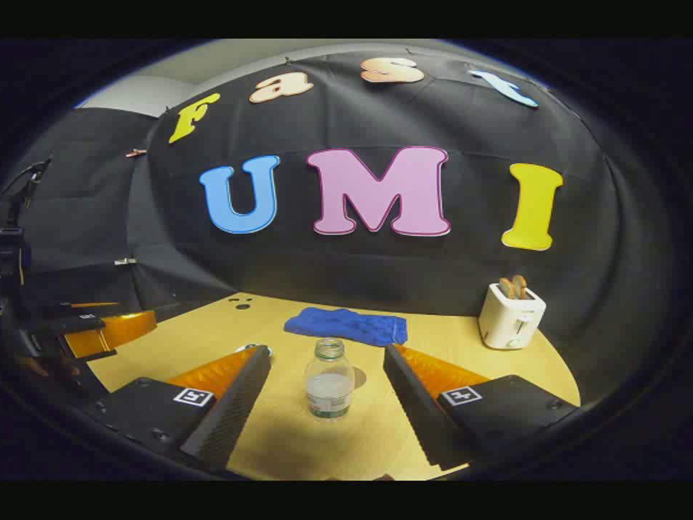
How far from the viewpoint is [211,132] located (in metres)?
0.530

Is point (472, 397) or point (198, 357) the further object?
point (198, 357)

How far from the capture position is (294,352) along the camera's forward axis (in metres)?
0.500

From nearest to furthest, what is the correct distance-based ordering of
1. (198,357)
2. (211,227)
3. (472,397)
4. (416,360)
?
(472,397), (416,360), (198,357), (211,227)

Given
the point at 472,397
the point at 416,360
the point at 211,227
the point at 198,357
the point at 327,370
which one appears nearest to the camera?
the point at 472,397

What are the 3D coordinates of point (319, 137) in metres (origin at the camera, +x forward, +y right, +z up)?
(0.514, -0.064, 0.394)

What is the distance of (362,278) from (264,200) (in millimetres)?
406

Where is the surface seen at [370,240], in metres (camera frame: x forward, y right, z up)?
(0.615, 0.069, 0.062)

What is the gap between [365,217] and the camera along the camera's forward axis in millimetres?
588

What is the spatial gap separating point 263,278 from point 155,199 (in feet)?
2.416

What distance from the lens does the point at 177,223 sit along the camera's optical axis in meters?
0.714

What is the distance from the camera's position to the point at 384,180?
537mm

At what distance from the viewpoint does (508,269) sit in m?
0.544

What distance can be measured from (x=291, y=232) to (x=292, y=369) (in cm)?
44.1

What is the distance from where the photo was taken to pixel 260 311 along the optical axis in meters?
0.724

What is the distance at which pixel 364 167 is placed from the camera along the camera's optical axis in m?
0.532

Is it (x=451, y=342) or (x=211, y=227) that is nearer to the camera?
(x=451, y=342)

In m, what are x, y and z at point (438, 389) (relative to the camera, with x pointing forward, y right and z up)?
(0.079, 0.047, -0.069)

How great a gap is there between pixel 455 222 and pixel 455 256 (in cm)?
11.3

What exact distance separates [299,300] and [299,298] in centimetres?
1.5

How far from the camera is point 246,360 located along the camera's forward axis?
4.33 inches

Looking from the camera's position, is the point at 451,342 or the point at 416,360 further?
the point at 451,342

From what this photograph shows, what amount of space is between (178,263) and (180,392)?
954 millimetres
